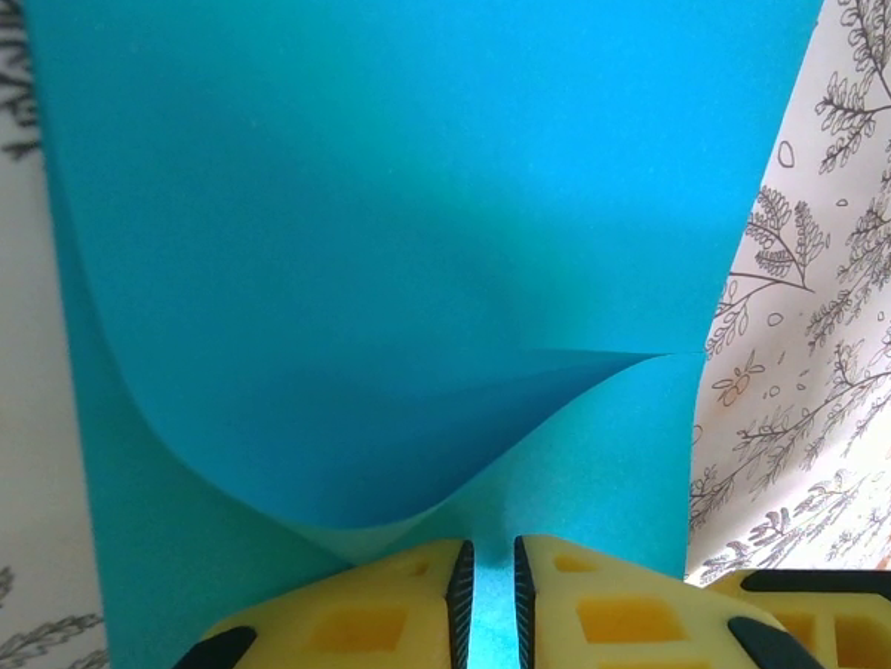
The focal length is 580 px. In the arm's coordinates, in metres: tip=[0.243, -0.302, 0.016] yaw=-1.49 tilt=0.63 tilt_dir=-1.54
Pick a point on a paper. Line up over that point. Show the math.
Paper: at (415, 260)
Going straight down, the gripper lands at: (488, 557)
Gap right in the image ≈ -0.009 m
Gap up in the image ≈ 0.053 m
Image right, in the arm's axes = (cos(yaw), sin(yaw)) = (cos(-1.49), sin(-1.49)) = (0.081, -0.997)
Image up, in the arm's axes = (-sin(yaw), cos(yaw)) = (0.997, 0.081)
Move = gap right * image right + gap up * image up = -0.009 * (0.081, -0.997) + 0.053 * (0.997, 0.081) = (0.052, 0.013) m
New position = tip + move = (0.243, -0.302) + (0.052, 0.013) = (0.295, -0.289) m
Length of the move = sqrt(0.052^2 + 0.013^2) = 0.054 m
Lined up before the move (within 0.02 m)? 0.054 >= 0.02, so no
